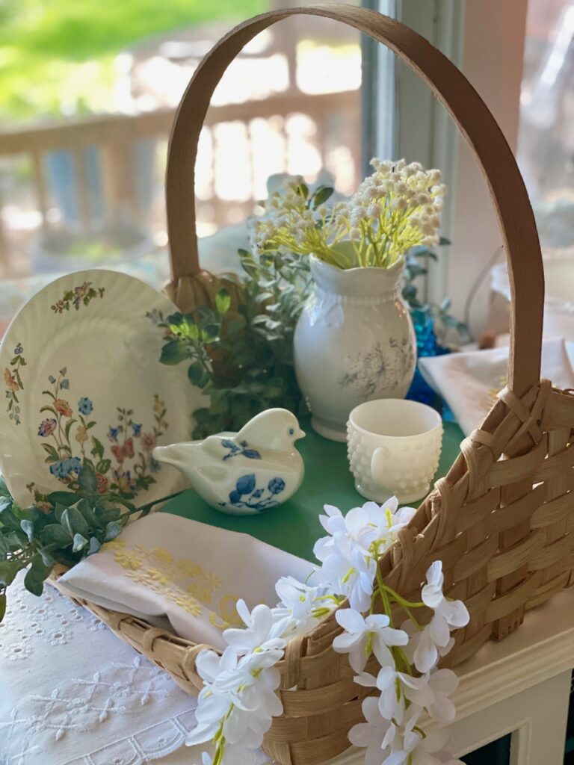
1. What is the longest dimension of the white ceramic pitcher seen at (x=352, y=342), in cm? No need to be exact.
14 centimeters.
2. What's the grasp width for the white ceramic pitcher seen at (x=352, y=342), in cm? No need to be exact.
10 centimeters.
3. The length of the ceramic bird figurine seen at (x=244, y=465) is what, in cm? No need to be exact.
11 centimeters.
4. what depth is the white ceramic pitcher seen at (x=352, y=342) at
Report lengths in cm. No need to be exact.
101 centimeters.
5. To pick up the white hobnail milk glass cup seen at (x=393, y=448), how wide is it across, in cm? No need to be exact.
7 centimeters.
